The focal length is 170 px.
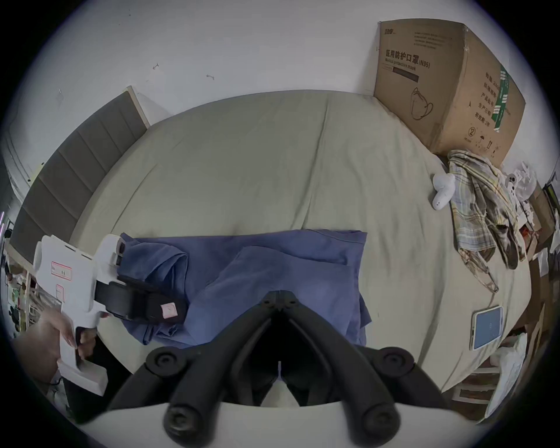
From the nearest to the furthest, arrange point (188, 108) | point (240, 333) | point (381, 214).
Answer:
point (240, 333) → point (381, 214) → point (188, 108)

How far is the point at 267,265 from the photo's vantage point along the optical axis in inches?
8.04

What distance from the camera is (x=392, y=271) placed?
19.6 cm

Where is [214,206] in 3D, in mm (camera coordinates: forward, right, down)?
(289, -120, -32)

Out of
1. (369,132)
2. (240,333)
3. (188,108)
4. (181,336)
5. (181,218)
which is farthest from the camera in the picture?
(188,108)

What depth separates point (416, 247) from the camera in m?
0.209

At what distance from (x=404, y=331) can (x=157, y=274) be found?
370mm

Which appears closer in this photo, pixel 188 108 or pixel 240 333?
pixel 240 333

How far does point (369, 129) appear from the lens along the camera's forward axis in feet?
1.340

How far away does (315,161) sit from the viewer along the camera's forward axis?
0.329 meters

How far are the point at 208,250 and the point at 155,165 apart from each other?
420 millimetres

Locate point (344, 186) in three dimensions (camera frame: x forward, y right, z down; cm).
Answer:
(28.6, 11.8, -7.0)

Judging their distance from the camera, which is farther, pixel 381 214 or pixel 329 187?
pixel 329 187

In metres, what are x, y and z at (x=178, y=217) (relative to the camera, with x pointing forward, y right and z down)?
(0.287, -0.200, -0.014)

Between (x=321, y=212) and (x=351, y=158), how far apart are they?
0.172 m

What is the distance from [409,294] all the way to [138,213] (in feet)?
1.863

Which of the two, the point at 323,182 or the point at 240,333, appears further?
the point at 323,182

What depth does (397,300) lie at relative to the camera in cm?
17.3

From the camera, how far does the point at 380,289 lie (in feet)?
0.611

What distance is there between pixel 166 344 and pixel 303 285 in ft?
0.708

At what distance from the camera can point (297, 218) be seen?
0.258m

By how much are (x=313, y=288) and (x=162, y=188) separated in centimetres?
41.0

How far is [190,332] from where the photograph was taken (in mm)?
161
